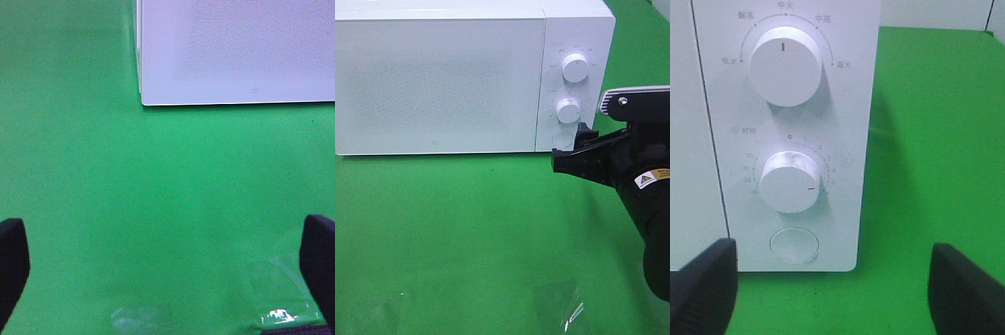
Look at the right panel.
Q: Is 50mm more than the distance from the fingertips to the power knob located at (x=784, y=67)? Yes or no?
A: No
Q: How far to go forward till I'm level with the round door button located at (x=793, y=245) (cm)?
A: 13.6cm
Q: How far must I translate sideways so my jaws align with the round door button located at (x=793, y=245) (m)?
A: 0.029m left
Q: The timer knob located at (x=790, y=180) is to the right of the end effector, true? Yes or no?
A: No
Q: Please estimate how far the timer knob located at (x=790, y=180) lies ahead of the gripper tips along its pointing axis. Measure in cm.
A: 10.8cm
